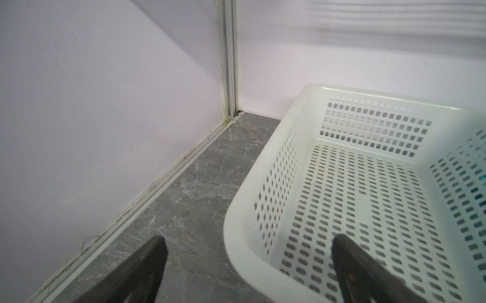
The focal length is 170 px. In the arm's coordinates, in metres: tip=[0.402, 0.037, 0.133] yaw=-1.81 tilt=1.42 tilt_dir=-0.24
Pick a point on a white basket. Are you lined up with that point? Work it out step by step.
White basket: pixel (370, 167)
Where the gripper would land if it went straight down: (244, 261)
Offset right in the image ≈ 0.227 m
Offset up in the image ≈ 0.181 m
Image right, in the arm's axes = (cos(yaw), sin(yaw)) = (cos(-1.81), sin(-1.81)) = (-0.237, -0.972)
Image up, in the arm's axes = (-sin(yaw), cos(yaw)) = (0.972, -0.237)
Move = offset right · image right + offset up · image up = 0.227 · (-0.237, -0.972) + 0.181 · (0.972, -0.237) = (0.122, -0.264) m
Goal = tip + move = (0.402, 0.037) + (0.122, -0.264) = (0.524, -0.227) m
Distance to move = √(0.122² + (-0.264)²) = 0.291 m
Lined up (within 0.02 m)? 0.291 ≥ 0.02, so no
